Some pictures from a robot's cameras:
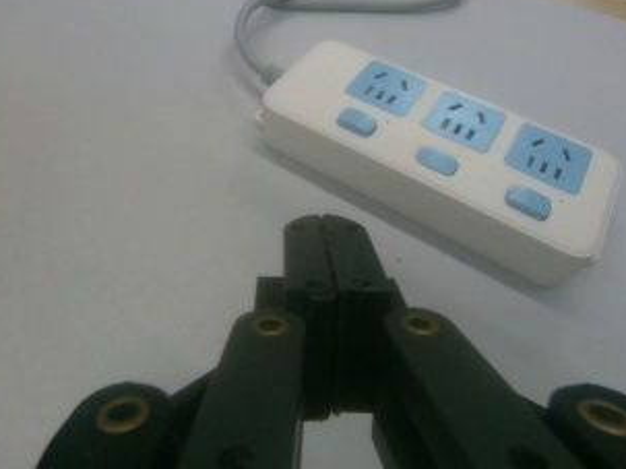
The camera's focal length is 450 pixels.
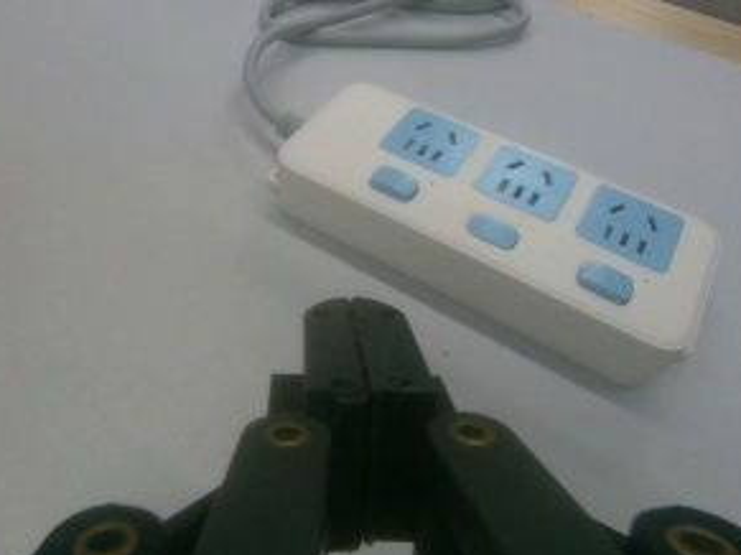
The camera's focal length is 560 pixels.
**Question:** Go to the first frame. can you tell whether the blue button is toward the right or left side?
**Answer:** right

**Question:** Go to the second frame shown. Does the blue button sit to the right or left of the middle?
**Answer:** right

